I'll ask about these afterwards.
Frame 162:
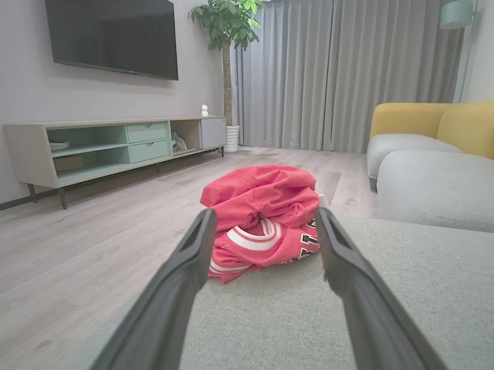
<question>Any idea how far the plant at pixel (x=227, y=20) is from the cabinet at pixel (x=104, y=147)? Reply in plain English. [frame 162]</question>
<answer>I'd say 2.15 m.</answer>
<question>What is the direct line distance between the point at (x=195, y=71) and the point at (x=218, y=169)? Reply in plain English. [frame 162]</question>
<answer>Best guess: 1.36 m.</answer>
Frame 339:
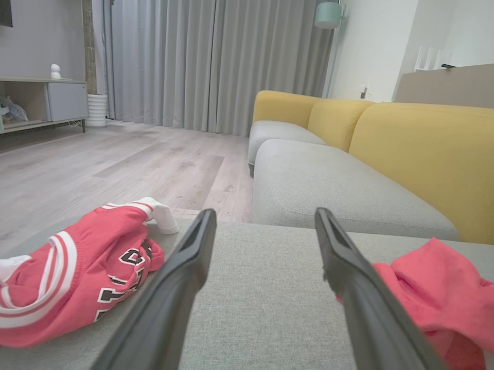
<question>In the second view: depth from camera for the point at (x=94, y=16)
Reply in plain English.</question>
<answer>It's 3.11 m away.</answer>
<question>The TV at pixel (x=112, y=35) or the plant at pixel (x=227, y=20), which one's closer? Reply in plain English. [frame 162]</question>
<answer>The closer one is the TV.</answer>
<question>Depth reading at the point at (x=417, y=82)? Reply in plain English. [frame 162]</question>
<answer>Maybe 3.03 m.</answer>
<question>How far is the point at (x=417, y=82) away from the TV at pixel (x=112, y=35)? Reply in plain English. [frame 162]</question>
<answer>My estimate is 3.33 m.</answer>
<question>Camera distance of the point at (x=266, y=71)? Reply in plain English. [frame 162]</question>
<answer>Estimated at 3.76 m.</answer>
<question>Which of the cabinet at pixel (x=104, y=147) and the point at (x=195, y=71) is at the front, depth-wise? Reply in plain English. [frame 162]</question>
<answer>That would be the cabinet at pixel (x=104, y=147).</answer>
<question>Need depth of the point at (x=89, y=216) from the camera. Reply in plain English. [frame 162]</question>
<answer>Around 1.47 m.</answer>
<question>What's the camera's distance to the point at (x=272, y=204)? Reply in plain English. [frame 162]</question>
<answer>It's about 0.34 m away.</answer>
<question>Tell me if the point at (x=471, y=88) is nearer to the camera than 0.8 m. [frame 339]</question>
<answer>no</answer>
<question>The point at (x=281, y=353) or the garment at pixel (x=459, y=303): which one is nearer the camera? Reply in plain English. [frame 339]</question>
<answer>That's the garment at pixel (x=459, y=303).</answer>
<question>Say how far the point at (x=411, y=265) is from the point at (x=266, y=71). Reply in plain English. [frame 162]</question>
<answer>approx 3.89 m</answer>
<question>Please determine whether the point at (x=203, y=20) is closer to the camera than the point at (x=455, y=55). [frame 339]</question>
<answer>no</answer>
